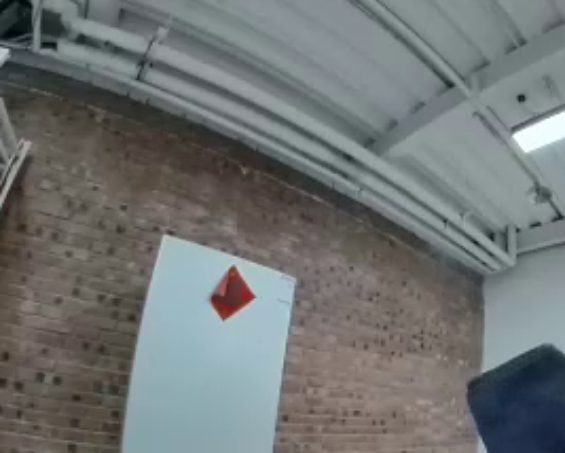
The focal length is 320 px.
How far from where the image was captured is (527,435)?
0.105 metres

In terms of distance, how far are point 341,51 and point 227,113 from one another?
732mm

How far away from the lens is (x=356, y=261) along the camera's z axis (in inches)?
89.96

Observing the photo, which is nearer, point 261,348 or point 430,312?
point 261,348

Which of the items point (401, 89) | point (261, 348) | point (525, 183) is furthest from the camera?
point (525, 183)

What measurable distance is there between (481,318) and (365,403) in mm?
1858

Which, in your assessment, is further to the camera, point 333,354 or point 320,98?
point 320,98

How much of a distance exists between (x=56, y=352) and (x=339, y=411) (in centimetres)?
163.3

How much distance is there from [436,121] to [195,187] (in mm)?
1466

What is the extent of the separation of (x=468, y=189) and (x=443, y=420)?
2.052 metres

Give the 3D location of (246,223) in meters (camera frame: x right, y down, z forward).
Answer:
(-0.213, -0.021, 1.985)

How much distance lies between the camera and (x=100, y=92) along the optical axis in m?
1.873

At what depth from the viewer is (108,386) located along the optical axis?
133.2 cm

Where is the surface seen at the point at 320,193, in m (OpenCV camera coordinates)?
(0.265, -0.237, 2.348)

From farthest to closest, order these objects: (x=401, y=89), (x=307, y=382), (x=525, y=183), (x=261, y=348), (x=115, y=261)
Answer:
(x=525, y=183), (x=401, y=89), (x=307, y=382), (x=115, y=261), (x=261, y=348)

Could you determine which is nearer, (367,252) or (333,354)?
(333,354)

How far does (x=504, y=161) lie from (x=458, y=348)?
1701 millimetres

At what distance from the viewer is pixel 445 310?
260.7 cm

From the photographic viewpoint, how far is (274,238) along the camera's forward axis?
2.038 metres

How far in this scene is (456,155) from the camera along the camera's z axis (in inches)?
90.48

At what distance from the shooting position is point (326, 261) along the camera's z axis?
216.1cm

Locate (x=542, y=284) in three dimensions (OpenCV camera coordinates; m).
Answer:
(2.531, 0.414, 2.511)

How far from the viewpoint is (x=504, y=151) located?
2136mm
